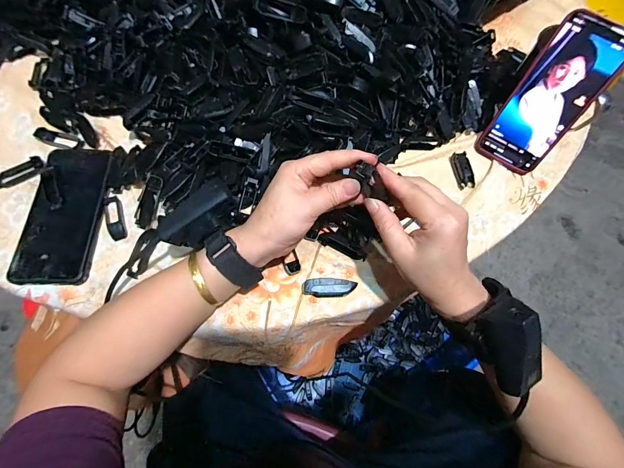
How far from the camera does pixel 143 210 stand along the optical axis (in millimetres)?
369

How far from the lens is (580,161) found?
4.997ft

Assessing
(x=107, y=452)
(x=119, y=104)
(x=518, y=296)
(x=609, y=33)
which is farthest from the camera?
(x=518, y=296)

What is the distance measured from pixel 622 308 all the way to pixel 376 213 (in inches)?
57.38

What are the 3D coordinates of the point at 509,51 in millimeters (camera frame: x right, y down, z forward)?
(295, -272, 484)

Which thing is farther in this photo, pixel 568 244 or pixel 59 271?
pixel 568 244

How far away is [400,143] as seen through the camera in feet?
1.355

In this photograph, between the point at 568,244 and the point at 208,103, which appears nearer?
the point at 208,103

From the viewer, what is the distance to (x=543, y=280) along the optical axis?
1.206 metres

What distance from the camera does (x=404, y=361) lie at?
1050mm

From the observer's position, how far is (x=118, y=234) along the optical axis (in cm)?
36.7

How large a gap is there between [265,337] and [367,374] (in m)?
0.795

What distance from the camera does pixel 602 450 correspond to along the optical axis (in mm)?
265

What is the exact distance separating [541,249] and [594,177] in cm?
46.1

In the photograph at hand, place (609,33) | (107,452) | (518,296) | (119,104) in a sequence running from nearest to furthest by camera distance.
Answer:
(107,452) < (609,33) < (119,104) < (518,296)

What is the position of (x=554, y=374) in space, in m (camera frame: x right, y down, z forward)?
(0.226, 0.131, 0.295)

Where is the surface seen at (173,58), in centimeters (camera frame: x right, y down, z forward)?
(-16.6, -21.1, 39.8)

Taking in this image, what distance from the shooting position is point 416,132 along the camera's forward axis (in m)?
0.426

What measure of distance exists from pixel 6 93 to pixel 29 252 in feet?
0.805

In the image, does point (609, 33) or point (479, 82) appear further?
point (479, 82)

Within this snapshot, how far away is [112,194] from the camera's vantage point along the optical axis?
0.386 metres

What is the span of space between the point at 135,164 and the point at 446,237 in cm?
34.2

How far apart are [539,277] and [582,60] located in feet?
3.613
